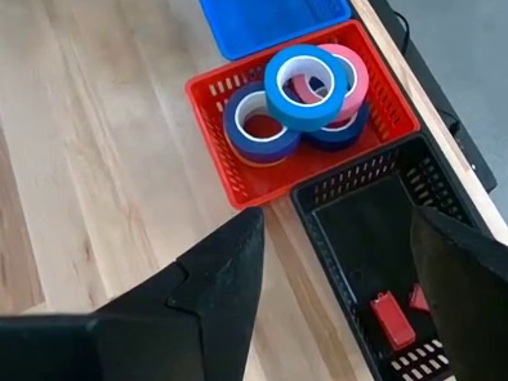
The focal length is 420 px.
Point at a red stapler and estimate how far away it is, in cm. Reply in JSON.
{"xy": [392, 318], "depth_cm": 30.5}
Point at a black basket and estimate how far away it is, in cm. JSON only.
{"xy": [381, 222], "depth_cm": 34.3}
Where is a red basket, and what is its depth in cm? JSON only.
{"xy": [223, 167], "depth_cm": 30.9}
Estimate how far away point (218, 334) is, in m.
0.07
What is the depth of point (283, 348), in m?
0.32
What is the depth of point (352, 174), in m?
0.32
